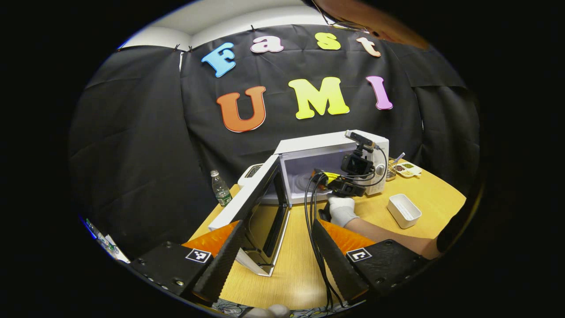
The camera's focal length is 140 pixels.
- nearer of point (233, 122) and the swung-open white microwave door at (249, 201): the swung-open white microwave door at (249, 201)
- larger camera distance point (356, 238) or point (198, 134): point (198, 134)
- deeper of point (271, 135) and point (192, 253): point (271, 135)
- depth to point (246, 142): 81 cm
